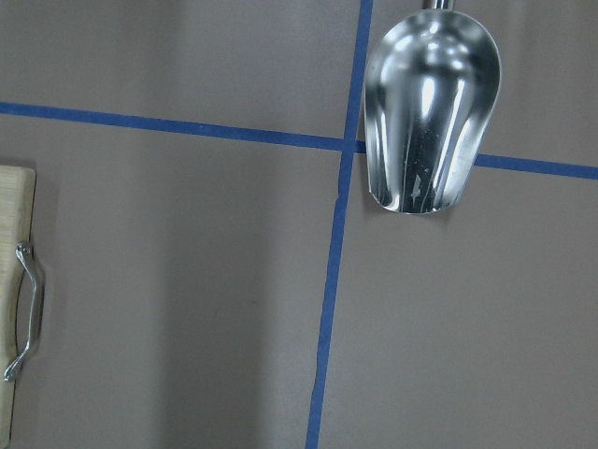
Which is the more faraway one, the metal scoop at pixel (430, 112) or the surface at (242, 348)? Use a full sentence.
Of the pair the metal scoop at pixel (430, 112) and the surface at (242, 348), the one farther out is the surface at (242, 348).

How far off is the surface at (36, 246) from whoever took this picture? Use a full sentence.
In this image, the depth of the surface at (36, 246) is roughly 370 millimetres.

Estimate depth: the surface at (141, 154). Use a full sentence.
The range from the camera to the surface at (141, 154) is 364 millimetres.

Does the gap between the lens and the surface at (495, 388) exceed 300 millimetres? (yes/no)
yes

